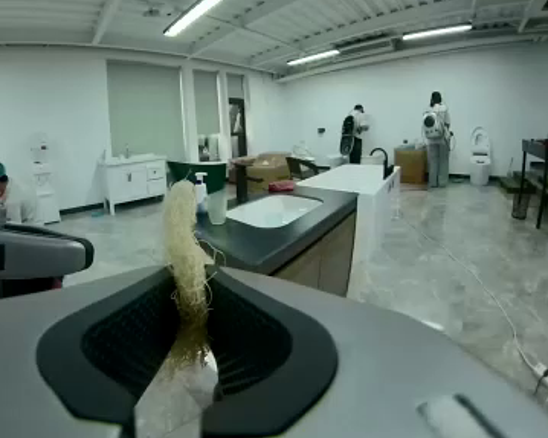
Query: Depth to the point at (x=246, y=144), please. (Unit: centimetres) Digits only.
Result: 517.8
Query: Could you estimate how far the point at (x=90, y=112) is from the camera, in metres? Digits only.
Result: 2.483
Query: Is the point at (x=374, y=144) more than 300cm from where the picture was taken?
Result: Yep
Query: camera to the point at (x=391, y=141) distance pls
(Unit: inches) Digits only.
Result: 188.4
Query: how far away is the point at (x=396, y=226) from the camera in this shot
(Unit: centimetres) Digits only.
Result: 269.5
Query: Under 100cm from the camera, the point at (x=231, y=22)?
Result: Nope
